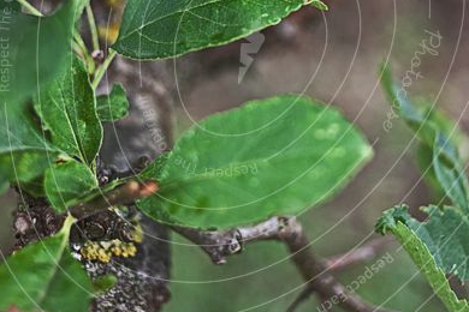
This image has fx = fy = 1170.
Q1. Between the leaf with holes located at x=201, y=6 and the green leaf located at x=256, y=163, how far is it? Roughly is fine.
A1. 66 millimetres

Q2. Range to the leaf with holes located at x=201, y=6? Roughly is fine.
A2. 442 millimetres

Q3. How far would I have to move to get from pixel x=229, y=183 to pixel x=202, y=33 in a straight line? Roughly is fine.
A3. 57 millimetres

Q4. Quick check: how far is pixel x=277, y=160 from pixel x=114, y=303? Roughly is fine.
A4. 147 millimetres

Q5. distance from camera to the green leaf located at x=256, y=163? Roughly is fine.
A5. 417 millimetres

